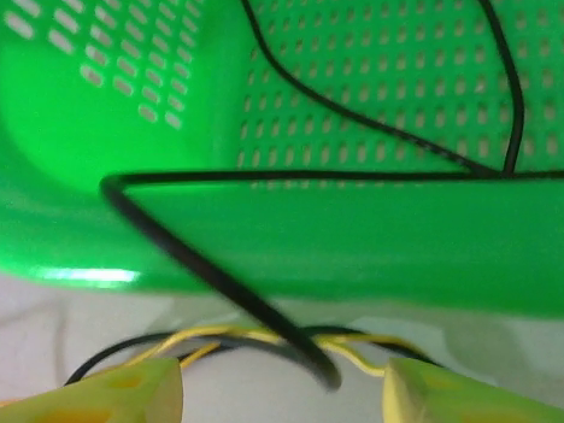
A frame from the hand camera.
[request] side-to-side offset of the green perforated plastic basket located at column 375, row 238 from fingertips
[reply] About 0.012 metres to the right.
